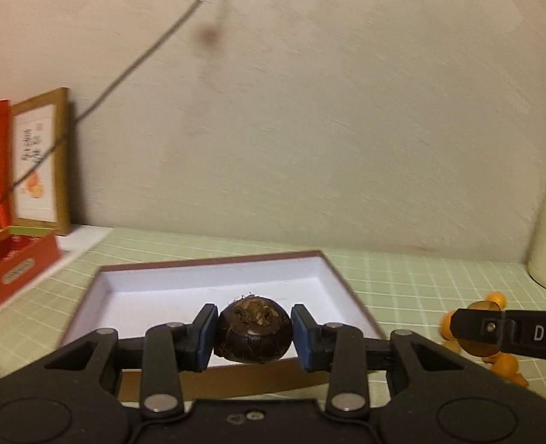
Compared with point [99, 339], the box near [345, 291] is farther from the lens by 296 millimeters.
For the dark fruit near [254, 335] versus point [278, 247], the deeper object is point [278, 247].
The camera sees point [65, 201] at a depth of 619 millimeters.
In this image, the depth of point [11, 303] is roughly 363 millimeters.
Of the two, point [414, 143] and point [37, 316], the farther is point [414, 143].
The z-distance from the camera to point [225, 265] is 443 millimeters.
